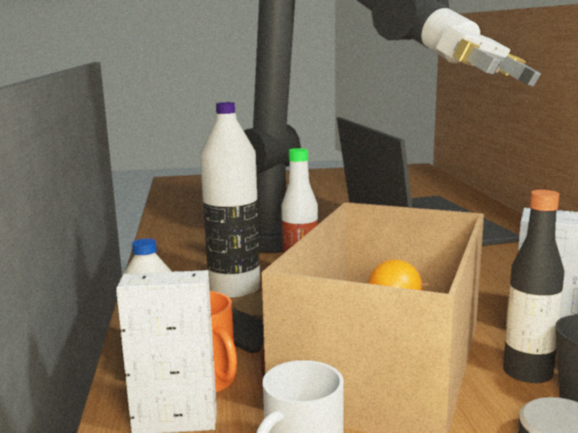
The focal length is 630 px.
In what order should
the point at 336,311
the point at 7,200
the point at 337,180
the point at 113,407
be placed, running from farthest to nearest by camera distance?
the point at 337,180
the point at 7,200
the point at 113,407
the point at 336,311

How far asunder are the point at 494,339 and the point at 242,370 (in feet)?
1.15

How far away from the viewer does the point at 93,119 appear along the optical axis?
1.64m

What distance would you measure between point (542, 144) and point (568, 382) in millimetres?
805

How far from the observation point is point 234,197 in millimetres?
985

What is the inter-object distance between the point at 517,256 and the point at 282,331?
299 mm

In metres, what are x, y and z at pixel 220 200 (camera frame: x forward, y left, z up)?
(0.986, 0.107, 0.025)

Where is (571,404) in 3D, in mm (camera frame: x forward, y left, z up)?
(657, -296, -197)

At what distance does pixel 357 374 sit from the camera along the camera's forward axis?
660 millimetres

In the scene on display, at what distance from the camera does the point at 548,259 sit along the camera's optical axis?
0.72 metres

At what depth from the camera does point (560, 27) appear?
1.29m

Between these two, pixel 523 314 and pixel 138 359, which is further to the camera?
pixel 523 314

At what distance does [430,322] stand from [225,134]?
0.49 metres

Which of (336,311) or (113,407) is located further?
(113,407)

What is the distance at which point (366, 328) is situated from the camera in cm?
64.2

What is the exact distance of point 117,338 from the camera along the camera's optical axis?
0.90m

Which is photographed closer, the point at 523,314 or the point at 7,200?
the point at 523,314

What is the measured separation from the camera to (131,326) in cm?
64.6

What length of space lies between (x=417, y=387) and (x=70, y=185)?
93.3 cm

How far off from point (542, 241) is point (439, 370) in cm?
21.5

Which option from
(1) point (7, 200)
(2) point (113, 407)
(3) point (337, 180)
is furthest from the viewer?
(3) point (337, 180)

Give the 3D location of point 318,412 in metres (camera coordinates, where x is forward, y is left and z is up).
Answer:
(0.574, -0.027, -0.180)

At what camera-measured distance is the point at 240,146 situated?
0.98 m
